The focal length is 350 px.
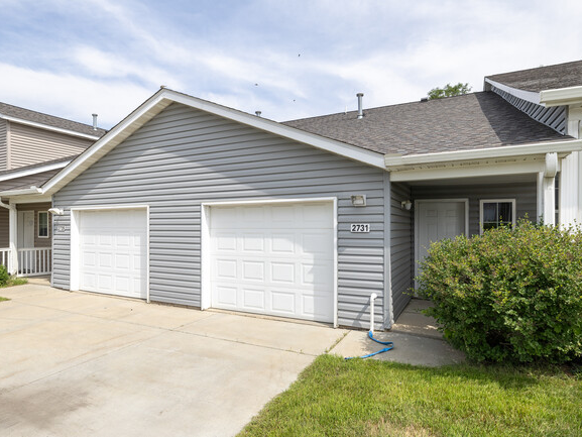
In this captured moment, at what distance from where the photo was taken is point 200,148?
6983 mm

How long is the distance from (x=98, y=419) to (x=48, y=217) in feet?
38.8

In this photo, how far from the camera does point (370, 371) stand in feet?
12.6

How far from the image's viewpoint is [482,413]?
116 inches

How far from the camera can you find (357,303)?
5547 mm

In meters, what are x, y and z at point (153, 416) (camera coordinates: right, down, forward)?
(-1.22, 1.76, 3.13)

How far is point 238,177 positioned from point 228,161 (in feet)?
1.24

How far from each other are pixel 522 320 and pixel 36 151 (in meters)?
15.6

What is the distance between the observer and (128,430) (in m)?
2.92

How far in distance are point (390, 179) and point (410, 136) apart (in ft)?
4.72

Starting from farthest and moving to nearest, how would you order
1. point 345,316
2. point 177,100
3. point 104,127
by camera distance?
point 104,127
point 177,100
point 345,316

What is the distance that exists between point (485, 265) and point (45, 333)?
246 inches

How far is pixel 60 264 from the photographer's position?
29.9 ft

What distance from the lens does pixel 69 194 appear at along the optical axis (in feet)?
29.2

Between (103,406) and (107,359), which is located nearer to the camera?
(103,406)

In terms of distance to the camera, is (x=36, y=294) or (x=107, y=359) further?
(x=36, y=294)

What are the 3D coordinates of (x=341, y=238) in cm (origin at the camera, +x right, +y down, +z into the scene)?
(82, 33, 570)

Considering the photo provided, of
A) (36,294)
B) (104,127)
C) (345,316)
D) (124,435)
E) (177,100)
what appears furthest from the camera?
(104,127)

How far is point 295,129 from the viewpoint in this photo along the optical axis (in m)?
5.79

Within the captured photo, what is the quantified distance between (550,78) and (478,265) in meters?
4.86

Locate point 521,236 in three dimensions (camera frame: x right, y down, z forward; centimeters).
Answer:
(254, 20, 383)

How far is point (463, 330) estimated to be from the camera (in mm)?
3861

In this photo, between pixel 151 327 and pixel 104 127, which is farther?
pixel 104 127
